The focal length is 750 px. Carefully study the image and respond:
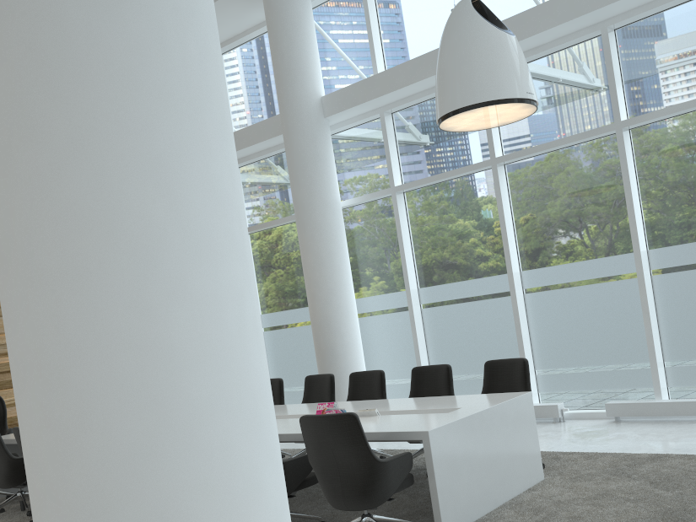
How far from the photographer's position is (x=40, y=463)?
5.88 feet

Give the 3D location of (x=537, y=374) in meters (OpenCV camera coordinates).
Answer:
(2.31, 1.39, 8.96)

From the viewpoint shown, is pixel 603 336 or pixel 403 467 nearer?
pixel 403 467

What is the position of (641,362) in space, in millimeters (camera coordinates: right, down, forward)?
(3237, 1113, 8070)

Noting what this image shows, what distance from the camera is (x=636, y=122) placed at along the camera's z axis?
7.86m

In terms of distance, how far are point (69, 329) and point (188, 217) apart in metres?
0.38

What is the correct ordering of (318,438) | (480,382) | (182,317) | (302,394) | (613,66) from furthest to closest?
(302,394), (480,382), (613,66), (318,438), (182,317)

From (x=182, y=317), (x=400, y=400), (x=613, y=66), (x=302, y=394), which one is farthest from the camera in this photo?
(x=302, y=394)

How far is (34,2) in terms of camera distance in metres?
1.80

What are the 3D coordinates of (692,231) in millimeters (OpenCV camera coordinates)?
(3565, -307, 7649)

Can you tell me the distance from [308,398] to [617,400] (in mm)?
3420

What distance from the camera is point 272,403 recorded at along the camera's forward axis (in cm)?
204

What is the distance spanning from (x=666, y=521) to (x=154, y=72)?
4.15 meters

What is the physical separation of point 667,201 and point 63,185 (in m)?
7.28

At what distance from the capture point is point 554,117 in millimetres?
8691

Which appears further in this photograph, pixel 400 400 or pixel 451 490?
pixel 400 400

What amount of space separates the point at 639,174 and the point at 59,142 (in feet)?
24.1

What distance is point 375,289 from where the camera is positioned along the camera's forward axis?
10.6m

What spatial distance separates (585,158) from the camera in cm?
845

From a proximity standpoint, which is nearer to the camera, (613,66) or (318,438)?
(318,438)

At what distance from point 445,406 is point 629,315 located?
3.27m

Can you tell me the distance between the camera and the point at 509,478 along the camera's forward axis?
554cm

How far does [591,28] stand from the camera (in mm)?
8171
